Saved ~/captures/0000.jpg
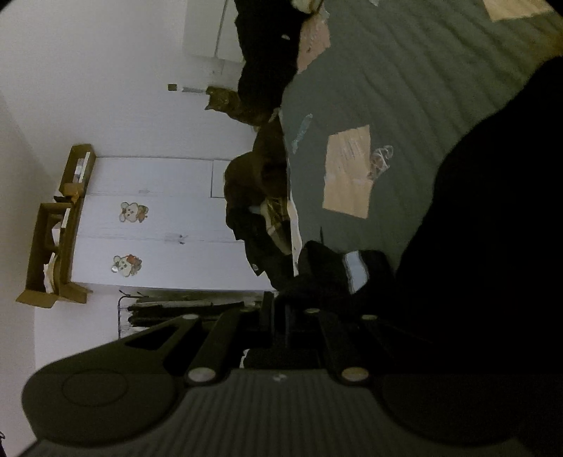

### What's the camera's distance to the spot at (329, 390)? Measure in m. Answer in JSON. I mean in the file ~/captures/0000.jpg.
{"answer_m": 0.05}

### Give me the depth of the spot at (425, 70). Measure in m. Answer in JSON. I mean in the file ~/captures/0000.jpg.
{"answer_m": 0.28}

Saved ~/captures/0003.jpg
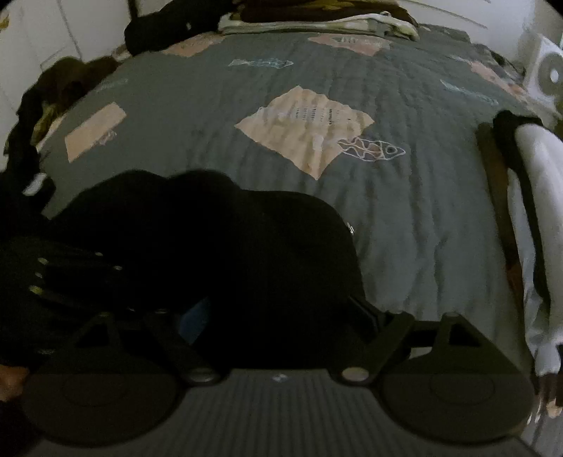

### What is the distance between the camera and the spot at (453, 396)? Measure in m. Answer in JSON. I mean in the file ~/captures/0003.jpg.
{"answer_m": 0.04}

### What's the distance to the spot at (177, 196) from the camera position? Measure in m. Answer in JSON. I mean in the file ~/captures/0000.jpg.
{"answer_m": 2.03}

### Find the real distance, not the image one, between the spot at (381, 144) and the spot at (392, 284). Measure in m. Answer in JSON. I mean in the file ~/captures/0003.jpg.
{"answer_m": 0.22}

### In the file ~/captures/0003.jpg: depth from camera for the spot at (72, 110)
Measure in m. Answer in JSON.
{"answer_m": 0.62}

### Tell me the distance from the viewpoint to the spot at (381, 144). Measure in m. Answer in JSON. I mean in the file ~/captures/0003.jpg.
{"answer_m": 0.35}

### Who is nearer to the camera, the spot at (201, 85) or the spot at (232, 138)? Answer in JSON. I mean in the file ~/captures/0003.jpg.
{"answer": "spot at (232, 138)"}

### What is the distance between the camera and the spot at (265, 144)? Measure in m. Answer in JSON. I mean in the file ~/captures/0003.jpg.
{"answer_m": 0.38}

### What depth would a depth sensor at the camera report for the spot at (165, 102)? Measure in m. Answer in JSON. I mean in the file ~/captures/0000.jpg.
{"answer_m": 1.55}

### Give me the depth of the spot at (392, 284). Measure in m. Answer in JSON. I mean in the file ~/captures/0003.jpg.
{"answer_m": 0.24}

